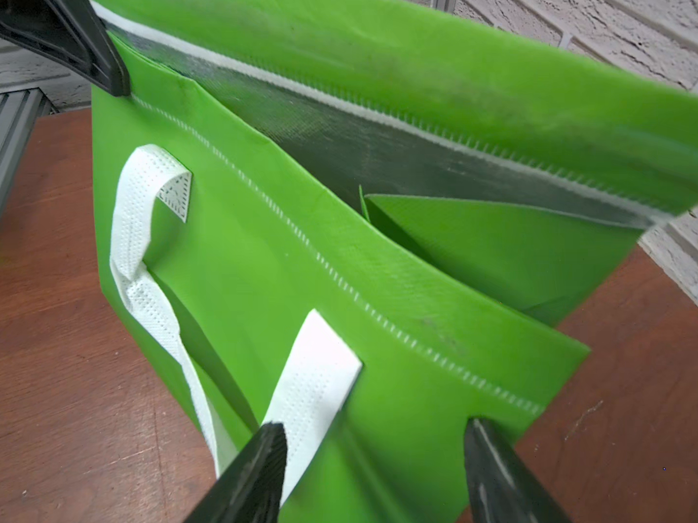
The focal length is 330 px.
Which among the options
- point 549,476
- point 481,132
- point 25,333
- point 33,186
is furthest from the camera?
point 33,186

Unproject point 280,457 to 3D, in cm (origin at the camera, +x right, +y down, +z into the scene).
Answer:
(-1.7, 4.6, 8.5)

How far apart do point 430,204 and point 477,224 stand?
1.4cm

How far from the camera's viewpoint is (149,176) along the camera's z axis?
0.522 feet

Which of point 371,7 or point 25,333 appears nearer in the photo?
point 371,7

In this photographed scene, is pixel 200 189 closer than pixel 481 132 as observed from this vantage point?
No

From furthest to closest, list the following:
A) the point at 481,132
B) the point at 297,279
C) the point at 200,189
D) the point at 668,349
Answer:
the point at 668,349 > the point at 200,189 > the point at 297,279 > the point at 481,132

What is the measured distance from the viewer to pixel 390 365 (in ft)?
0.33

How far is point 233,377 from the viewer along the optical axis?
0.18 metres

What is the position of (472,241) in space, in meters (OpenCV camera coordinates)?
(0.033, -0.005, 0.085)

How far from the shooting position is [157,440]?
0.921 feet

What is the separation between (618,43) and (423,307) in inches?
17.74

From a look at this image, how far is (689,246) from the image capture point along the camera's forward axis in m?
0.32

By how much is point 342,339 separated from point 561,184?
0.08 meters

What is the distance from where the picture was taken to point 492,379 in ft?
0.27

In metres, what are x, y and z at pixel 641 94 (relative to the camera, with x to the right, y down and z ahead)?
(0.051, -0.027, 0.053)

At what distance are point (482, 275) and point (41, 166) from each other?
1.939 ft

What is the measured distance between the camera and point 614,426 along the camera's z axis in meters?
0.26

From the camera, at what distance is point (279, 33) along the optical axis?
9.1 centimetres

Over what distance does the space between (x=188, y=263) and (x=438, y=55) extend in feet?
0.51

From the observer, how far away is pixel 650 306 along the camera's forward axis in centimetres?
30.8

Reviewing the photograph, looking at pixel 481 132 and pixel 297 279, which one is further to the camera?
pixel 297 279

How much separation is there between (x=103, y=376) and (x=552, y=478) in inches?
15.15
